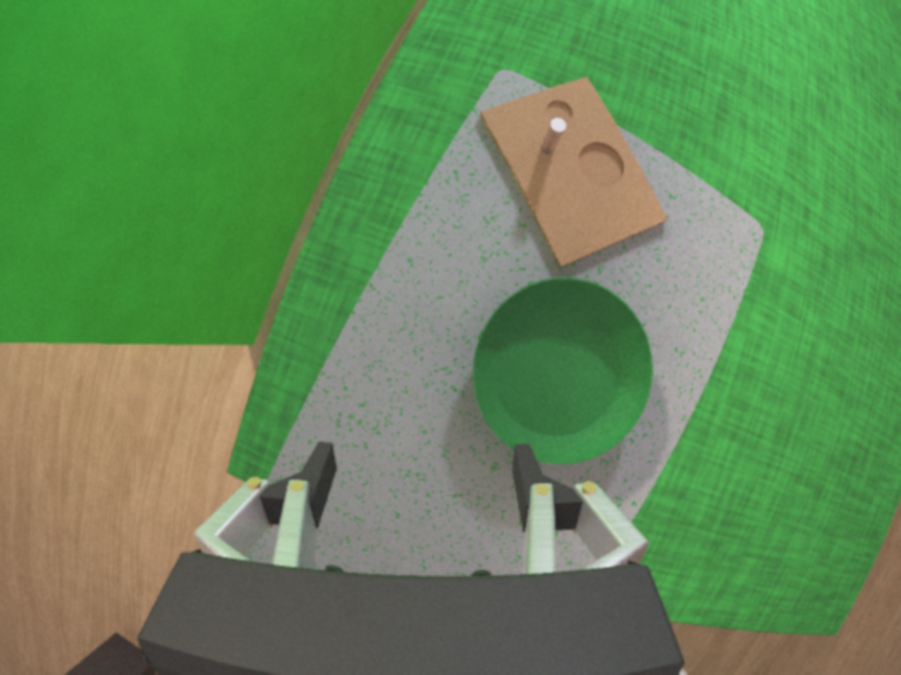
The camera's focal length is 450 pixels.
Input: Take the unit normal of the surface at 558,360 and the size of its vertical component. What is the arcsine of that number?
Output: 90 degrees
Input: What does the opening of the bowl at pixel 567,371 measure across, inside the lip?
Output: 11.9 centimeters
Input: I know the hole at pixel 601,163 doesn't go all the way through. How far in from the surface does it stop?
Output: 0.5 centimeters
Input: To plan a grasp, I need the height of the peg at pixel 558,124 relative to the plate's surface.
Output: 3.8 centimeters
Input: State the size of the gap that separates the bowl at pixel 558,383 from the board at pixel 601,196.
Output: 1.8 centimeters
